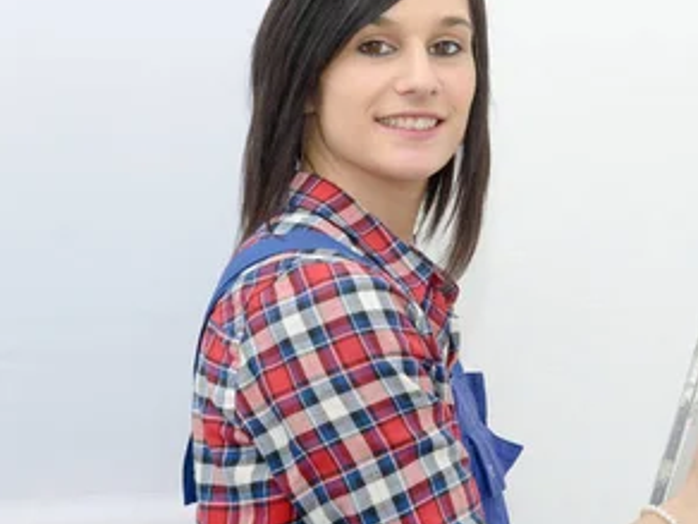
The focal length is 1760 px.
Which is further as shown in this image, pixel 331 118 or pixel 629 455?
pixel 629 455

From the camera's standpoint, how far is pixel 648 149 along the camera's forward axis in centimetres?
222

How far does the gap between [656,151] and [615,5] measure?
0.19 metres

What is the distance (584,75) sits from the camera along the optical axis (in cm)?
219

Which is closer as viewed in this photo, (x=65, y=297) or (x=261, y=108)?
(x=261, y=108)

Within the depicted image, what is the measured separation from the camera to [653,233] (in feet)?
7.28

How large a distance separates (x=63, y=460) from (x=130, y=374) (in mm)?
123

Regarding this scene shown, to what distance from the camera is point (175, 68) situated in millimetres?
2072

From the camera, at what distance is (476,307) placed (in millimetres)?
2179

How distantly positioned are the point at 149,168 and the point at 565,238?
52 centimetres

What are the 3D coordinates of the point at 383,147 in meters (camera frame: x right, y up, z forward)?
(0.03, 0.09, 1.42)

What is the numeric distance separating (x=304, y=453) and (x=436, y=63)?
1.25 ft

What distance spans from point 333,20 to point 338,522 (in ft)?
1.33

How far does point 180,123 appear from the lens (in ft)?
6.80

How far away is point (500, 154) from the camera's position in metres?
2.17

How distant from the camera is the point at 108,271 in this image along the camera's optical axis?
204cm

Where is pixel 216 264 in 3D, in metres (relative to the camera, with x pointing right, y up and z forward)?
(-0.16, 0.00, 2.09)

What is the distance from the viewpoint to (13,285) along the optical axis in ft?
6.60

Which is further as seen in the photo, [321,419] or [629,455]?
[629,455]

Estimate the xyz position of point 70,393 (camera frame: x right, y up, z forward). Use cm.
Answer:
(-32, -15, 203)

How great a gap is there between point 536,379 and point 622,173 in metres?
0.28
